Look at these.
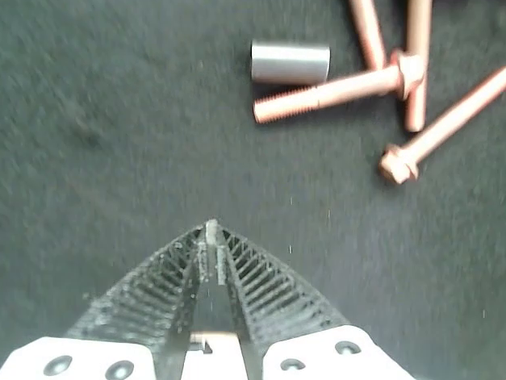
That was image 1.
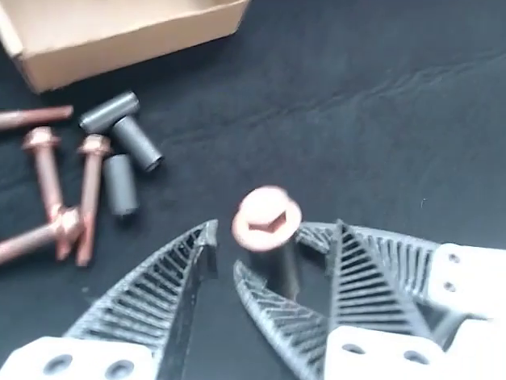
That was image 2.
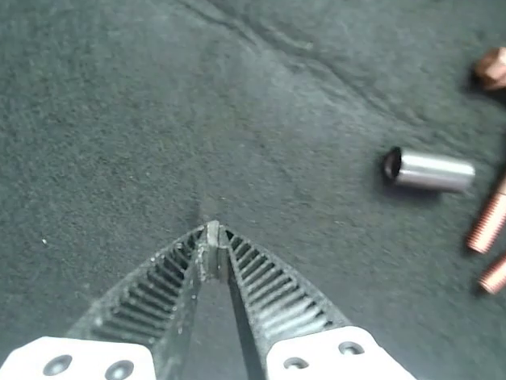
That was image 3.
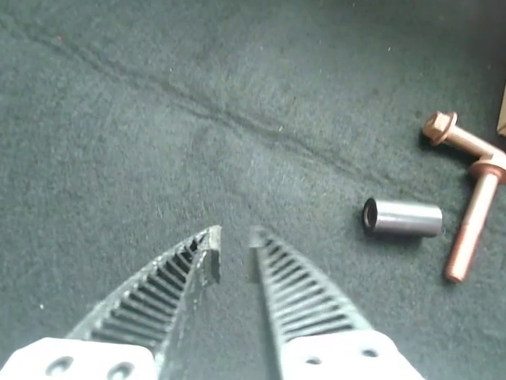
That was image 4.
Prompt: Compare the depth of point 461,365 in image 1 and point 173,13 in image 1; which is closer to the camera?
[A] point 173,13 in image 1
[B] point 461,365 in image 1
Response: [A] point 173,13 in image 1

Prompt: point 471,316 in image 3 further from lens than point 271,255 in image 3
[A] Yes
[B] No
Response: [A] Yes

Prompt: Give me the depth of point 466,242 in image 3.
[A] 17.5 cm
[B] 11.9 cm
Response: [A] 17.5 cm

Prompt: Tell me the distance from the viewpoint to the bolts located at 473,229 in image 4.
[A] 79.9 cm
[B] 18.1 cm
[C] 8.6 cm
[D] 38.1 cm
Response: [B] 18.1 cm

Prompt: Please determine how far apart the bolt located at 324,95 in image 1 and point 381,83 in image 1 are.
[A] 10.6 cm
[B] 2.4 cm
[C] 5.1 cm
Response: [B] 2.4 cm

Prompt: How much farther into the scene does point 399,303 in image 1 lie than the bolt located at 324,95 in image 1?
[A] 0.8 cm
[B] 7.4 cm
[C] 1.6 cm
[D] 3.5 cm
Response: [D] 3.5 cm

